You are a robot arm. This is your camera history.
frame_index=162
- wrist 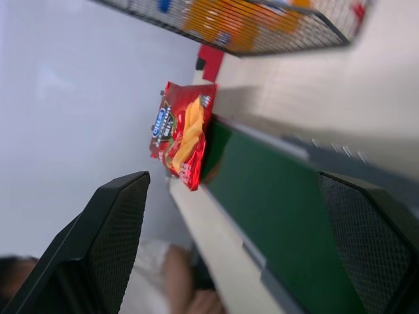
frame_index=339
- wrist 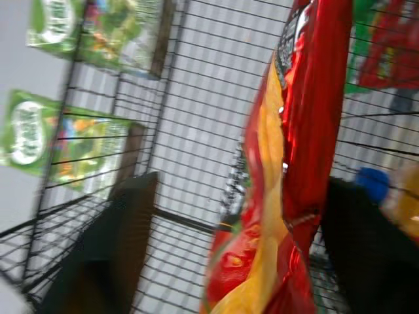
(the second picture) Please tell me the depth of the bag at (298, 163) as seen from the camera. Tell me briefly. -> Looks like 70 mm.
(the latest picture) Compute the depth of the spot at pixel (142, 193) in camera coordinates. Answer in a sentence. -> The depth is 87 mm.
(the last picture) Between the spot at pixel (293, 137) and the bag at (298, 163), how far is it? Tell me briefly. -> approx 8 mm
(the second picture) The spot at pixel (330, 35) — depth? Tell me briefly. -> 71 mm or so.
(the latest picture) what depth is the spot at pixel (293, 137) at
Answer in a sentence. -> The depth is 69 mm.
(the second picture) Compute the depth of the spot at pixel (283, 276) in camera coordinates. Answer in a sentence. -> That's 69 mm.
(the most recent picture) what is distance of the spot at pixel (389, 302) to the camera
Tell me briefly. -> Depth: 67 mm.
